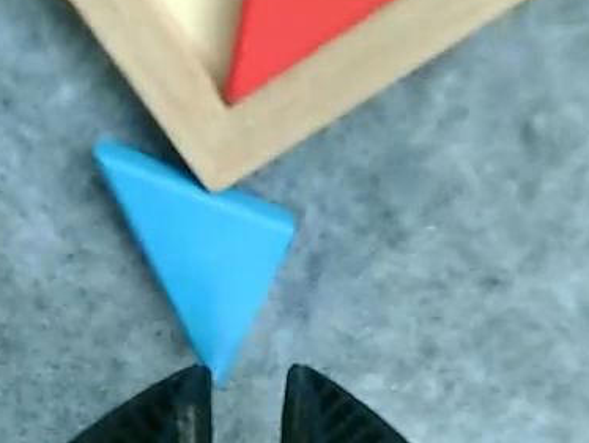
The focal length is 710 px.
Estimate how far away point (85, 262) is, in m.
0.127
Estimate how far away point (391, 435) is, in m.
0.107
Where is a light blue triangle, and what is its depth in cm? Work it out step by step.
Position in the image: (203, 243)
Edges: (152, 266), (270, 203)
Size in pixels = sqrt((270 - 152)^2 + (266 - 203)^2) = 134 px
True size ≈ 2.2 cm
Distance from the camera = focal length * true size / size in pixels = 710 * 2.2 / 134 = 11.7 cm
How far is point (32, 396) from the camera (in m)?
0.140
